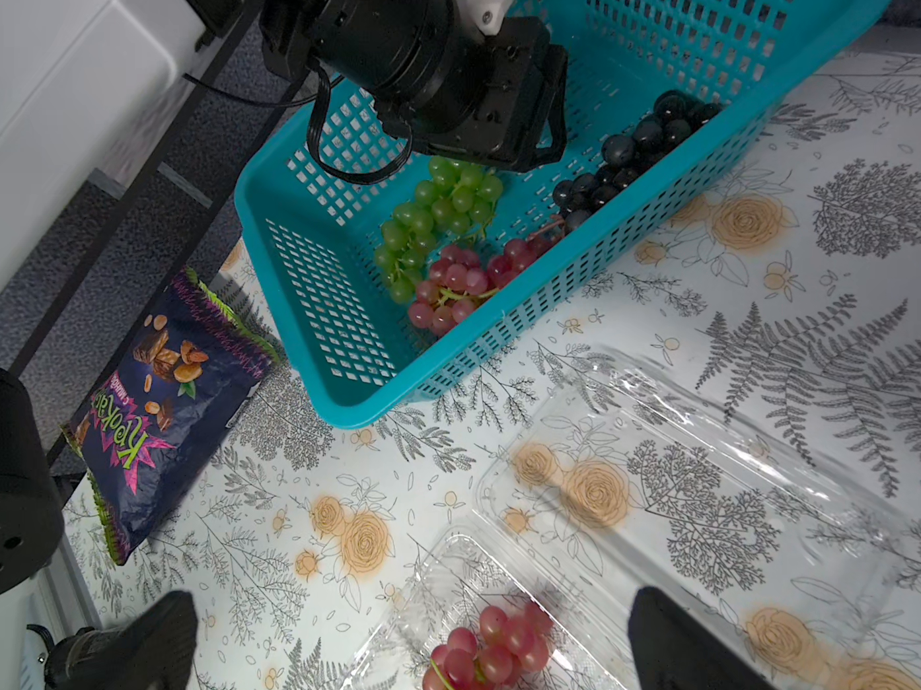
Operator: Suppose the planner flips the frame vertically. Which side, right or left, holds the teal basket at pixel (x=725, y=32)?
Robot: right
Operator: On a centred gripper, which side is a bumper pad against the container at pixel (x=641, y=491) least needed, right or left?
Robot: left
